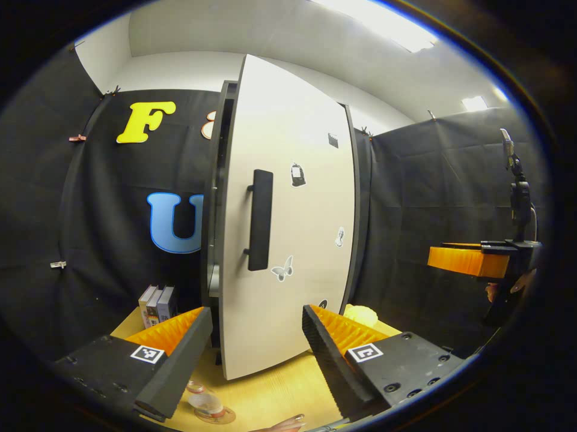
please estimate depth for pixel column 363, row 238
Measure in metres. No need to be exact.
1.28 m.
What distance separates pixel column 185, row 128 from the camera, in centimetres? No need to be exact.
77 cm.
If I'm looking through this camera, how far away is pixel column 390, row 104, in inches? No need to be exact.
64 in.
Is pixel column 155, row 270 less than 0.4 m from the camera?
No.
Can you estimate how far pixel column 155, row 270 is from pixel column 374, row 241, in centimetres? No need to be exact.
133 cm.
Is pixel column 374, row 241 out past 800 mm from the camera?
Yes.
